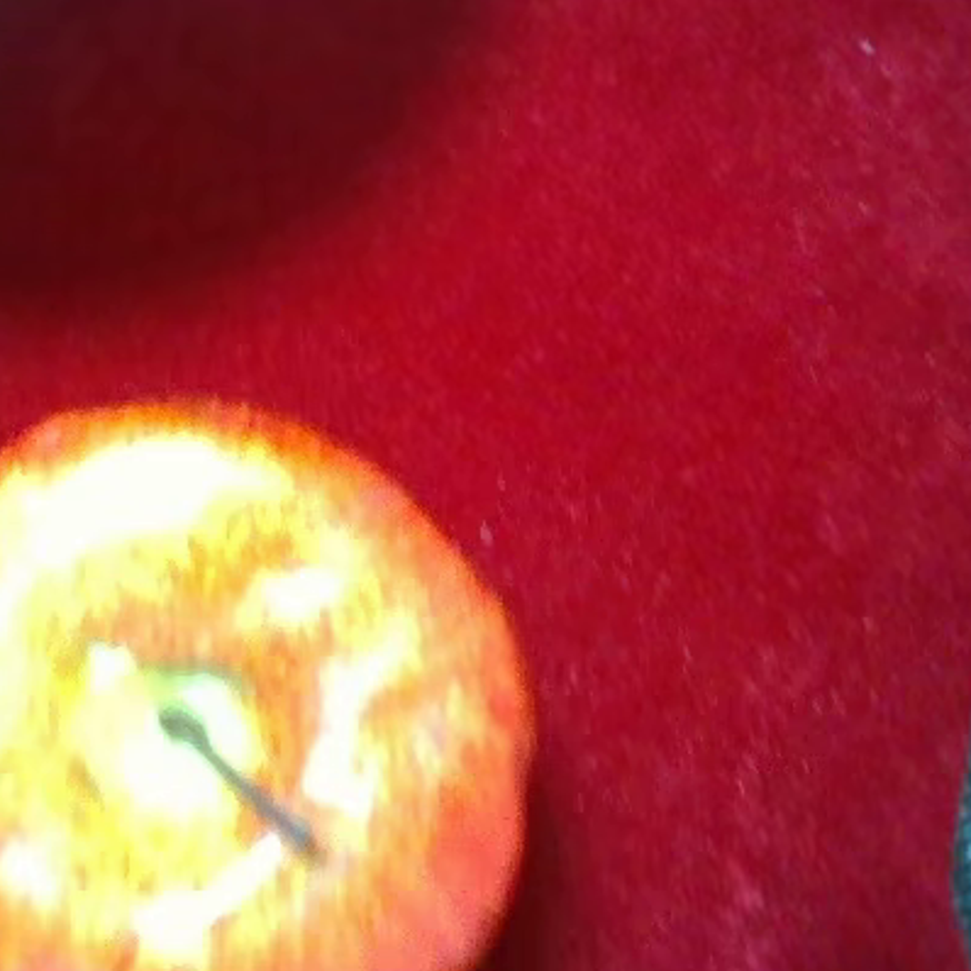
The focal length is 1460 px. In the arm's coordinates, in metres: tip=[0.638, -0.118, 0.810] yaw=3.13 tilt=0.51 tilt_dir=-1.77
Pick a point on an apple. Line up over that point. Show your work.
Apple: at (191, 718)
Where the gripper would land: (381, 778)
Gap right in the picture ≈ -0.018 m
Gap up in the picture ≈ 0.006 m
Picture right, in the arm's axes = (cos(yaw), sin(yaw)) = (cos(3.13), sin(3.13)) = (-1.000, 0.012)
Picture up, in the arm's axes = (-sin(yaw), cos(yaw)) = (-0.012, -1.000)
Move = gap right * picture right + gap up * picture up = -0.018 * (-1.000, 0.012) + 0.006 * (-0.012, -1.000) = (0.018, -0.006) m
New position = tip + move = (0.638, -0.118) + (0.018, -0.006) = (0.656, -0.124) m
Length of the move = sqrt(0.018^2 + (-0.006)^2) = 0.019 m
Lined up to begin with (within 0.02 m)? 0.019 < 0.02, so yes
